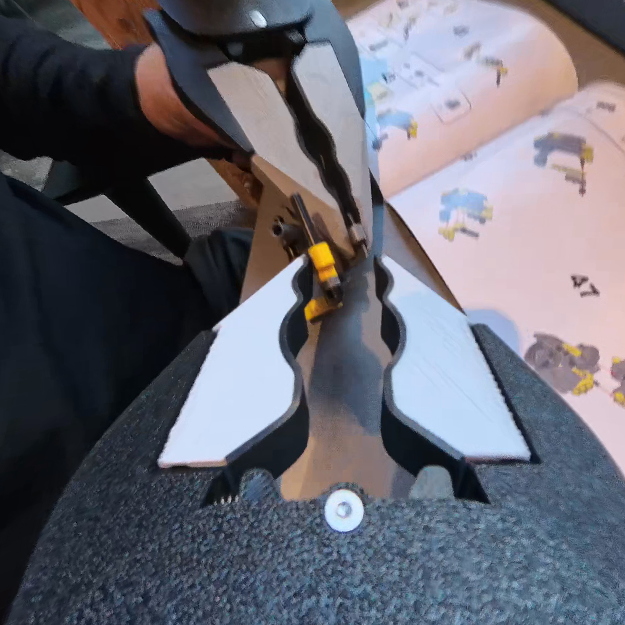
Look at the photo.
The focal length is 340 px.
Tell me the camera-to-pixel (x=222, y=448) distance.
6.8 cm
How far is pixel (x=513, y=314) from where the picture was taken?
14.8 cm
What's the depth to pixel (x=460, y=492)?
6.5 cm
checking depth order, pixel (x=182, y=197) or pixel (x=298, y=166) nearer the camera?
pixel (x=298, y=166)
